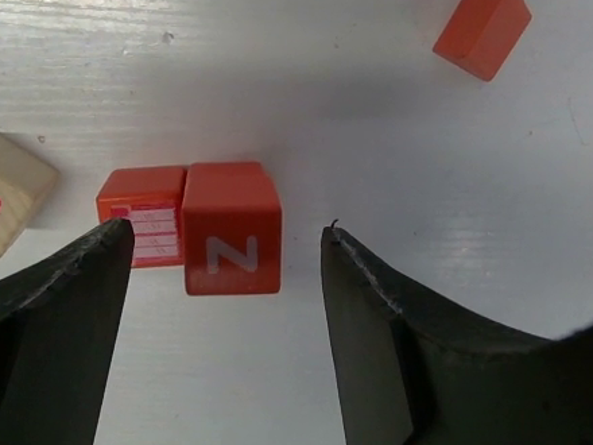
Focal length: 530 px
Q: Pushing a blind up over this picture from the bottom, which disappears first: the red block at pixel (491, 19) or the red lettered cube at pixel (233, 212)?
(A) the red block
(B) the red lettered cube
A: B
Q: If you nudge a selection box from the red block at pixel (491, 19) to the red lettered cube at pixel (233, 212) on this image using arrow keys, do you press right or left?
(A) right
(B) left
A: B
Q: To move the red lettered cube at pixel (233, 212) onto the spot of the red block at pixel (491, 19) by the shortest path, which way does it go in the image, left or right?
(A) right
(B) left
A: A
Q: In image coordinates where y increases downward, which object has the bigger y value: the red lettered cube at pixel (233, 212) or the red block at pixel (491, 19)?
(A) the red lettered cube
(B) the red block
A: A
